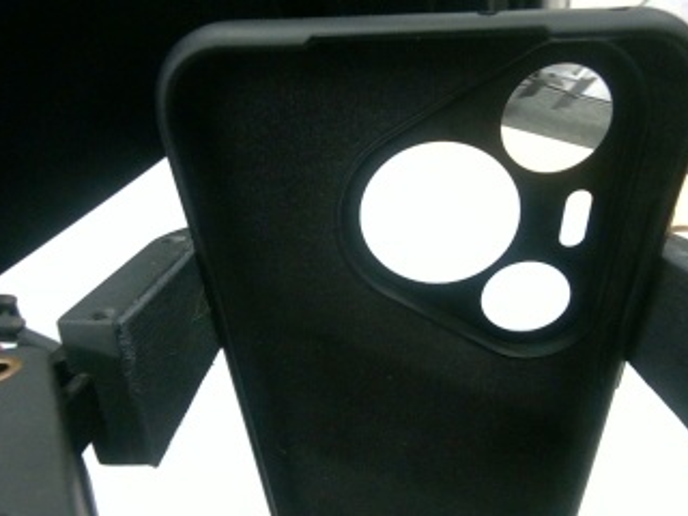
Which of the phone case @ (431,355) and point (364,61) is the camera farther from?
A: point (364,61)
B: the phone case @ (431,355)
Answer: B: the phone case @ (431,355)
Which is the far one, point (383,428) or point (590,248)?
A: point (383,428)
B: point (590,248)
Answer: A: point (383,428)
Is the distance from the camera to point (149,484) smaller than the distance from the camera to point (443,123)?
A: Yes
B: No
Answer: B: No
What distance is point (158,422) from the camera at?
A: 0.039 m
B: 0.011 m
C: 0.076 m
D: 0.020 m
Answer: C: 0.076 m
